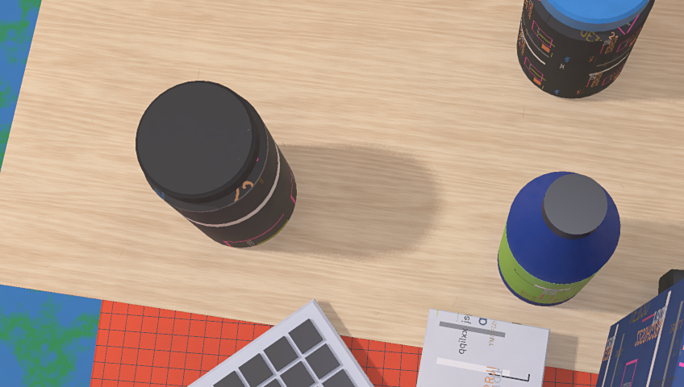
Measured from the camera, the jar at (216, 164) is 525 millimeters away.
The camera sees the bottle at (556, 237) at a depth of 491 millimeters.
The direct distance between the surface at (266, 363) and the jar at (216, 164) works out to 156 millimeters.
